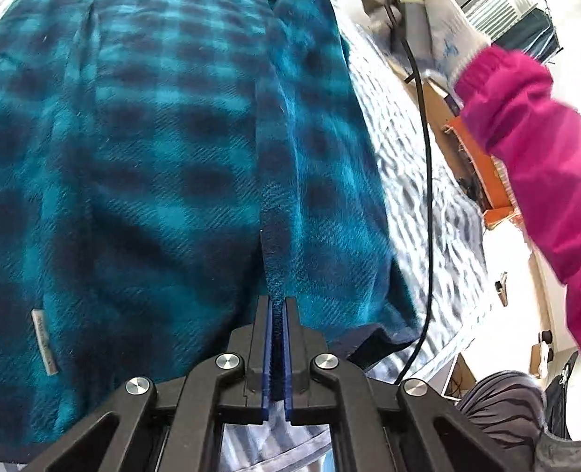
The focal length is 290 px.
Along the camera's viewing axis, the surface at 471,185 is 1.64m out.
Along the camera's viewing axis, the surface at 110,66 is 0.19m out.
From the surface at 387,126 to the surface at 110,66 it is 0.38m.
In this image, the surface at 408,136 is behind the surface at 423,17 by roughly 0.29m.
